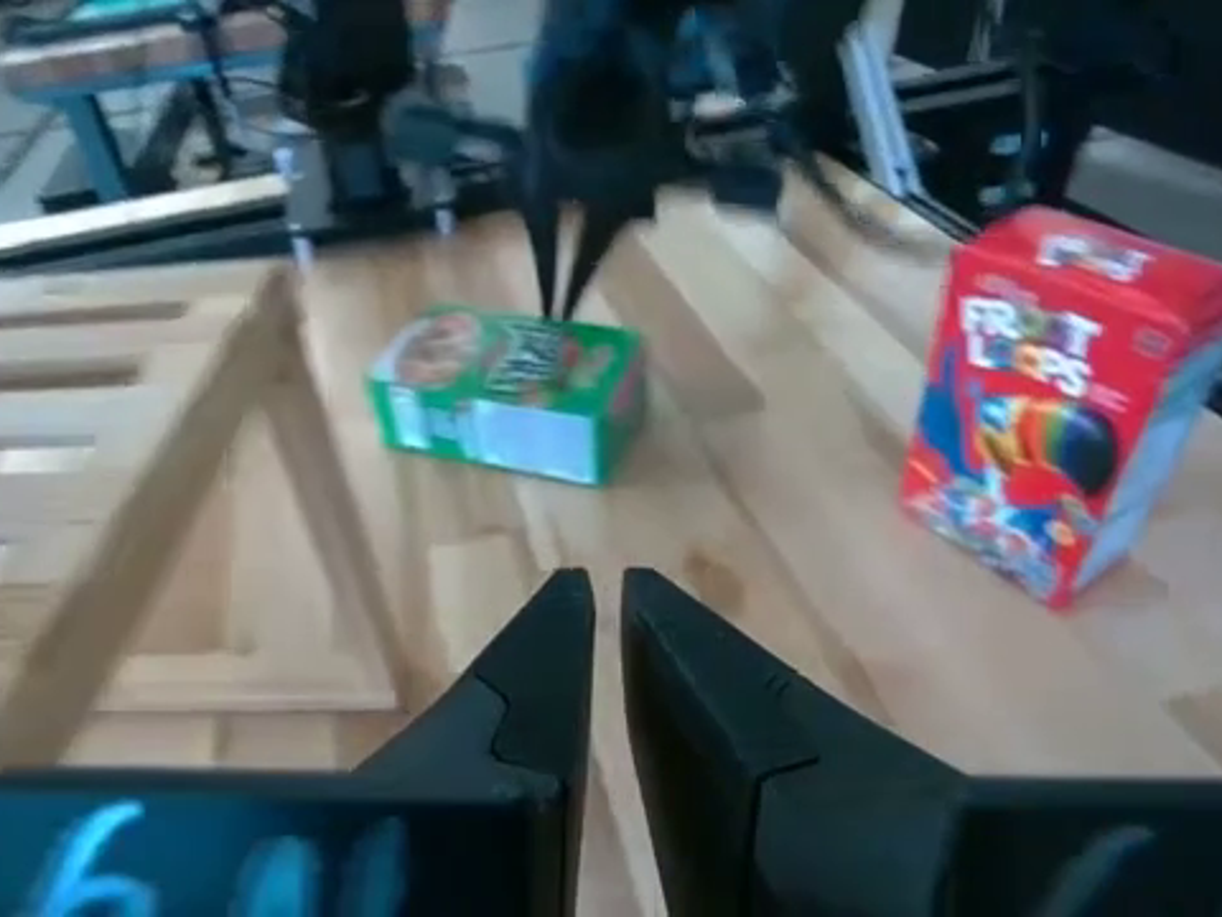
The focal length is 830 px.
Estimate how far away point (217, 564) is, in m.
0.366
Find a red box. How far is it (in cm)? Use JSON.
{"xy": [1095, 317], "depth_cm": 24.0}
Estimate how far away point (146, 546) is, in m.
0.148
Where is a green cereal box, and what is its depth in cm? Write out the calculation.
Position in the image: (507, 393)
Endpoints: (370, 374), (645, 412)
Apparent size = √((645 - 370)² + (412 - 374)²) = 278 px
Actual size ≈ 13.3 cm
Depth = focal length · actual size / apparent size = 830 · 13.3 / 278 = 39.7 cm
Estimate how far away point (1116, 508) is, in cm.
27.0
